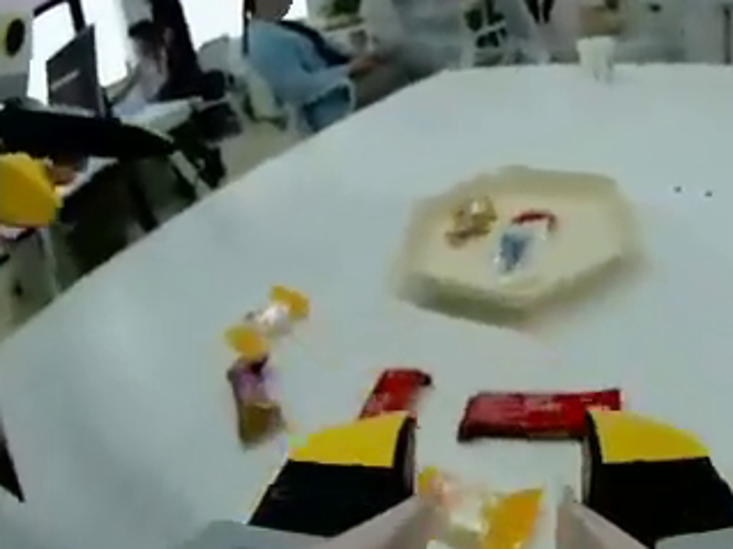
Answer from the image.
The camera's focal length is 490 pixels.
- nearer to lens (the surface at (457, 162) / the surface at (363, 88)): surface at (457, 162)
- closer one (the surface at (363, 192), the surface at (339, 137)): surface at (363, 192)
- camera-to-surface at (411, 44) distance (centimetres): 211.1
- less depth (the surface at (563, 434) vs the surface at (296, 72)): surface at (563, 434)
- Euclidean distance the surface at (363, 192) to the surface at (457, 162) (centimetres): 13.2
